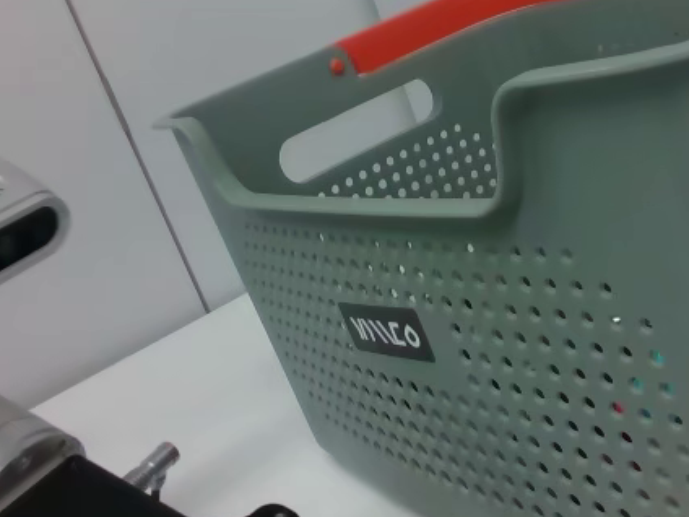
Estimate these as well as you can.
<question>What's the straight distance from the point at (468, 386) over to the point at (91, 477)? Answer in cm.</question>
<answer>14.1</answer>
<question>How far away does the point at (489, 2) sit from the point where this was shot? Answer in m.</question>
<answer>0.583</answer>
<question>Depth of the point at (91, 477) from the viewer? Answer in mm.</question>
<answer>370</answer>
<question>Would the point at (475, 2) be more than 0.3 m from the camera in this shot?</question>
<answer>Yes</answer>
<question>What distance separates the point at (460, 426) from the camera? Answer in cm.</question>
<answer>36.6</answer>
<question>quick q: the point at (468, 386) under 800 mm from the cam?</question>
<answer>Yes</answer>
